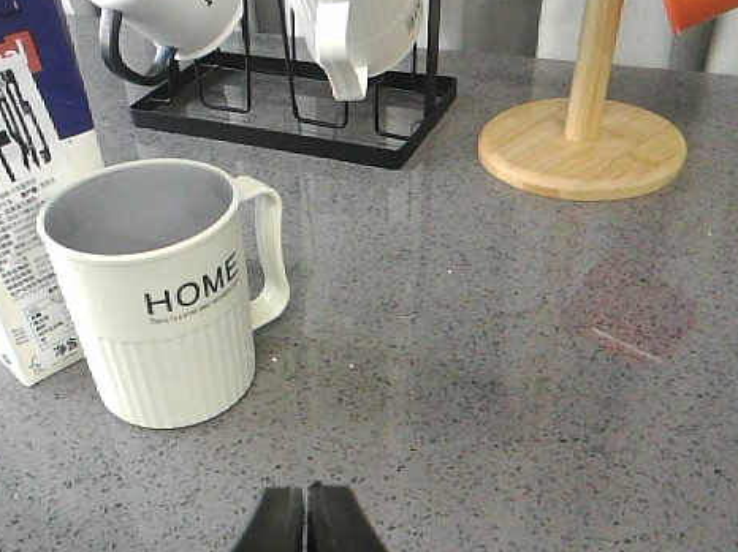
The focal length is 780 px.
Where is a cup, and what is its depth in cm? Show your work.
Pixel: (143, 236)
Opposite edges: (140, 162), (230, 406)
Apparent size = √((230 - 140)² + (406 - 162)²) = 260 px
Physical size ≈ 12.0 cm
Depth = focal length · physical size / apparent size = 780 · 12.0 / 260 = 36.0 cm
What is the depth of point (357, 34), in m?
0.47
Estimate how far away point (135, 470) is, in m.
0.34
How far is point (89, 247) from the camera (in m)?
0.36
